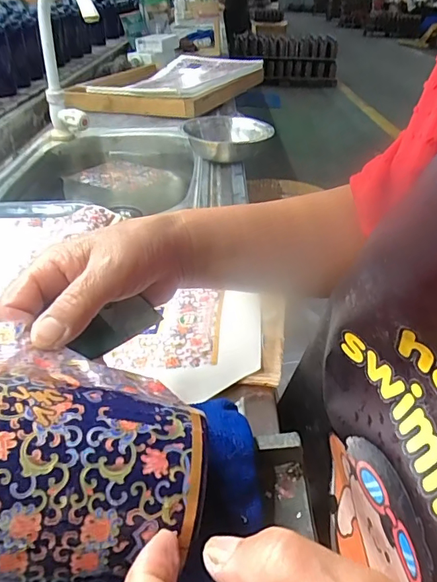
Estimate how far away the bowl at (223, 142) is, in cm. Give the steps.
Edge pixels: (183, 129), (275, 130)
Real size ≈ 16.9 cm
Size in pixels = √((275 - 183)² + (130 - 129)²) = 92 px
Focal length ≈ 460 px
Depth = focal length · real size / size in pixels = 460 · 16.9 / 92 = 84.5 cm
